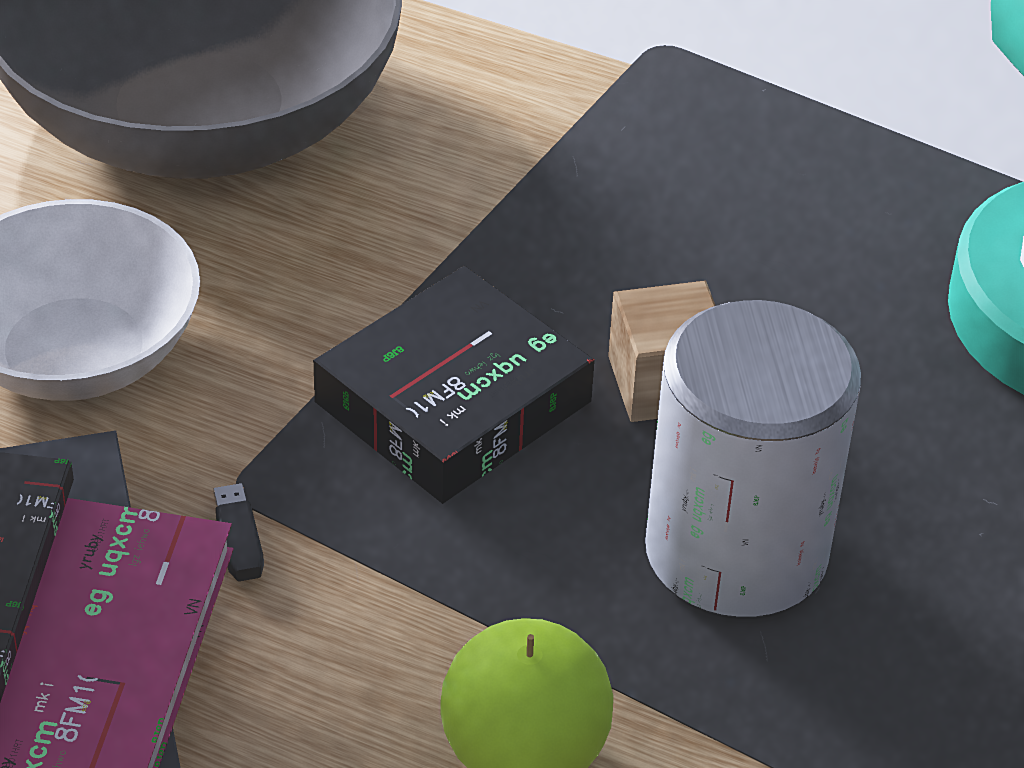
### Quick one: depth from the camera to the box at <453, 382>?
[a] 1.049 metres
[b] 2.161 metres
[a]

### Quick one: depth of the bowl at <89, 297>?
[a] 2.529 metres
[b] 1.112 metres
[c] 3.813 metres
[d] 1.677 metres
[b]

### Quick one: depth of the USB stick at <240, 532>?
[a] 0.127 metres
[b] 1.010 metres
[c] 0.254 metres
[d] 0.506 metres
[b]

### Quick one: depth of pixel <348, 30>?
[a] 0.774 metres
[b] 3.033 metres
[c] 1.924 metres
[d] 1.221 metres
[d]

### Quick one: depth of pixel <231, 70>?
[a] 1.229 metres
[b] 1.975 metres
[a]

